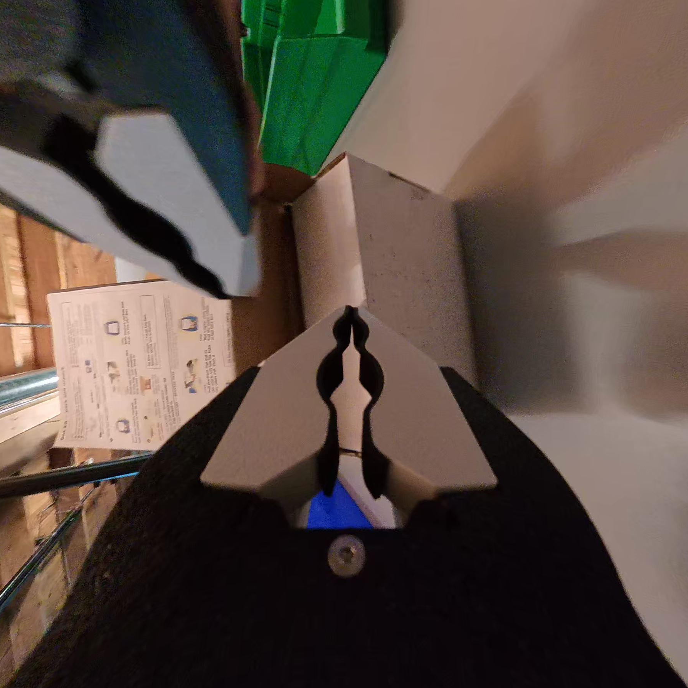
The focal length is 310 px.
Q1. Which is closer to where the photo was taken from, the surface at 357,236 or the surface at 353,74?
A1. surface at 357,236

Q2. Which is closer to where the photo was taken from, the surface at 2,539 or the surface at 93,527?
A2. surface at 2,539

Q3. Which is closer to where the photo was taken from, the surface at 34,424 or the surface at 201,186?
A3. surface at 201,186

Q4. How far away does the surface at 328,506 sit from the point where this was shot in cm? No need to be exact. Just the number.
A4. 47

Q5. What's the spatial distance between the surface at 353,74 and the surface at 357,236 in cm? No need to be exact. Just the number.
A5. 26

